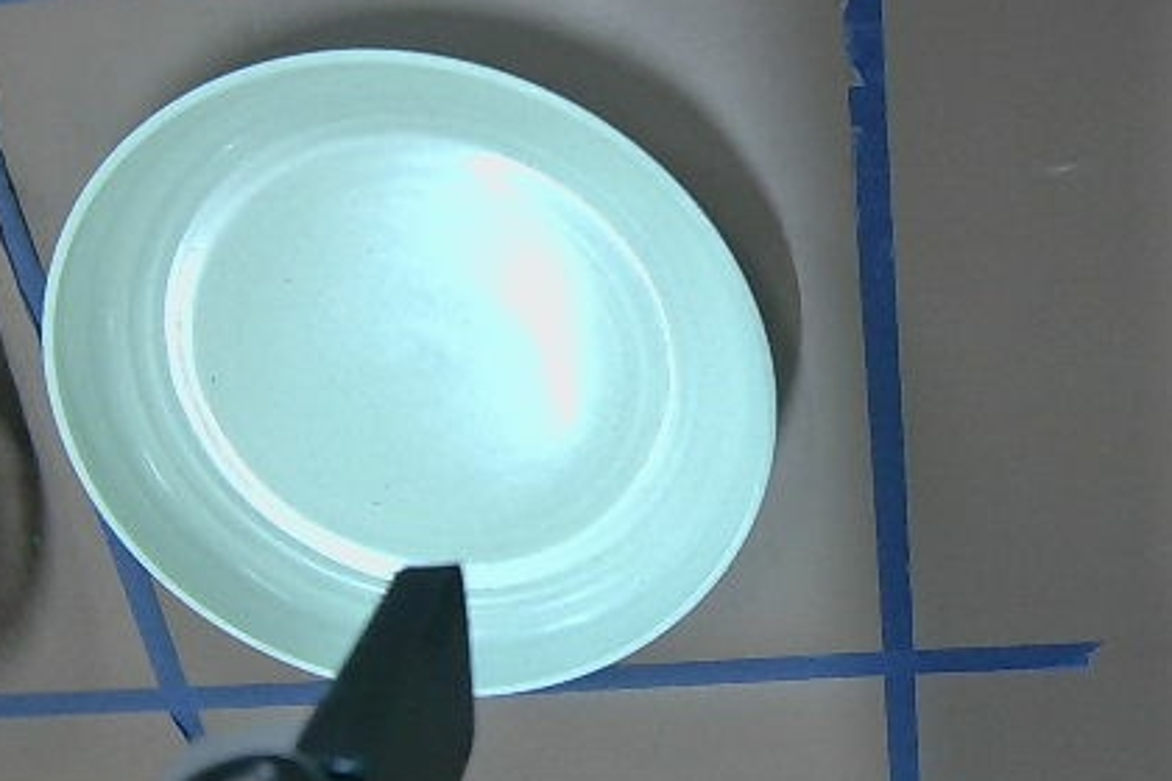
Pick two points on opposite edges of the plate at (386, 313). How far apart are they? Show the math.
Physical span ≈ 19.5 cm
Edges: (46, 323), (774, 414)
Span in the image = sqrt((774 - 46)^2 + (414 - 323)^2) = 734 px
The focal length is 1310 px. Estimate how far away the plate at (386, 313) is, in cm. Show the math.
Distance = focal length * physical span / span in the image = 1310 * 19.5 / 734 = 34.8 cm
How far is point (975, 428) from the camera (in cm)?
37.6
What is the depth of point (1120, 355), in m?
0.365
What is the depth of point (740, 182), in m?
0.347
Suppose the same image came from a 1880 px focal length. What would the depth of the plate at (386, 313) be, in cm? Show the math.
Distance = focal length * physical span / span in the image = 1880 * 19.5 / 734 = 49.9 cm
